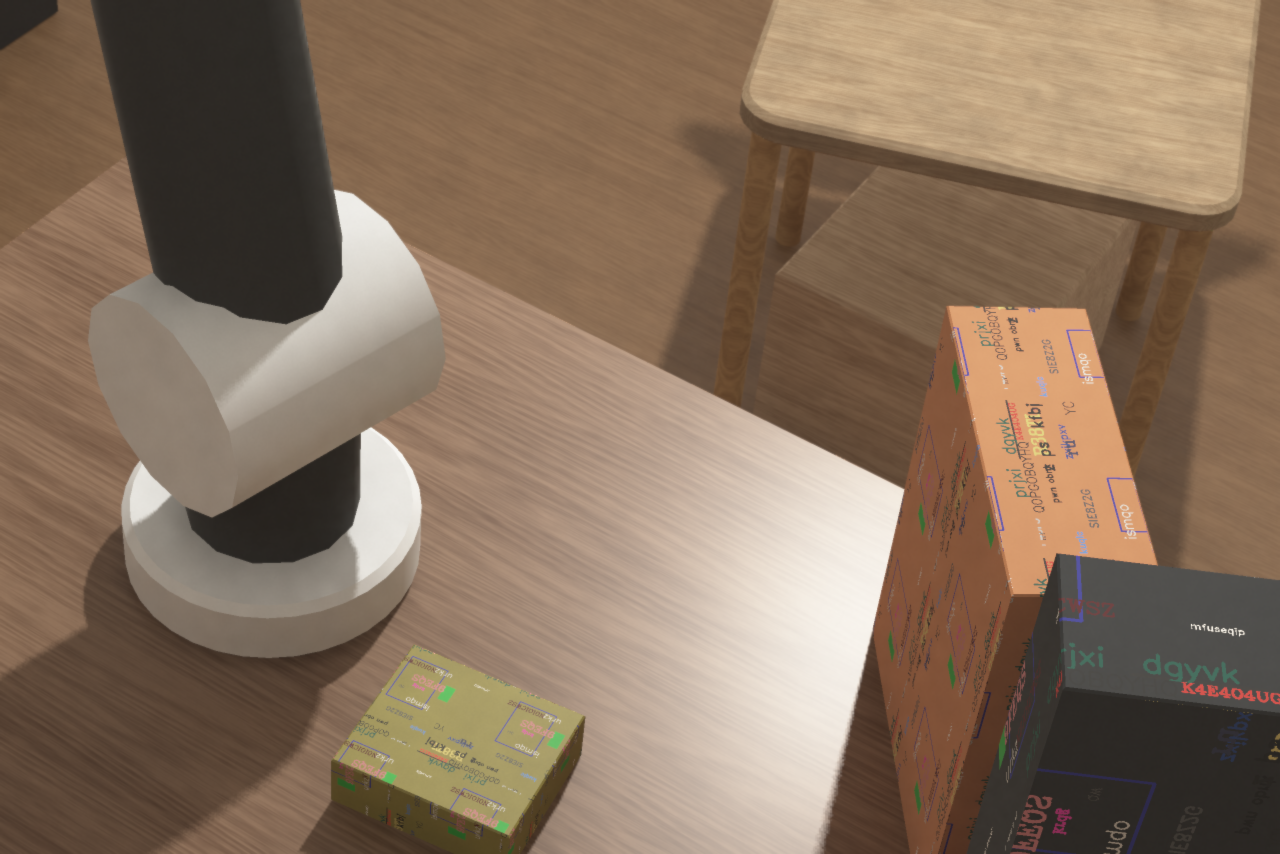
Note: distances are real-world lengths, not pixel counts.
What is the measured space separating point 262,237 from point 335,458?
0.126 meters

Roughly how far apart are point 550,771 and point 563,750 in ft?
0.041

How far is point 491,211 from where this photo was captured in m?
2.732

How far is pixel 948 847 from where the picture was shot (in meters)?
1.007

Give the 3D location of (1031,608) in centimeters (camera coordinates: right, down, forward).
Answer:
(14.3, 6.6, 90.4)

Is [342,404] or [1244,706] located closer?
[1244,706]

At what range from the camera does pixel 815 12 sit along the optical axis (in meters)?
2.255

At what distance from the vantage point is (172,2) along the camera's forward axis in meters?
0.930

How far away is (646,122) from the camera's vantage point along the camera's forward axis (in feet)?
9.410

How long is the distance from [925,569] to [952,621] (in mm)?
54

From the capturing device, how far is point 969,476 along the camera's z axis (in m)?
0.966

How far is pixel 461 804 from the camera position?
1.027 m

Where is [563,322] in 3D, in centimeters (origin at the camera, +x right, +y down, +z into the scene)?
(-4.0, -5.4, 128.5)

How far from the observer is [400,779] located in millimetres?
1033

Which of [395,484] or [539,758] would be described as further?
[395,484]

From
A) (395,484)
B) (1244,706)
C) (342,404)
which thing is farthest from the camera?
(395,484)

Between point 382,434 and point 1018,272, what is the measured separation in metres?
1.312

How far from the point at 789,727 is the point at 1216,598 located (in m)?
0.372

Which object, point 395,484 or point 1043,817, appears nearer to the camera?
point 1043,817

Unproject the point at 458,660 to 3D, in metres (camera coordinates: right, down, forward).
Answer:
(-0.082, 0.105, 1.118)

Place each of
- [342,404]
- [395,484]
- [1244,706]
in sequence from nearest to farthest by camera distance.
[1244,706] < [342,404] < [395,484]

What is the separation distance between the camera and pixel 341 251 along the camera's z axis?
103.8cm

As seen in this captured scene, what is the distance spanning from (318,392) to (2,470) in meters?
0.231
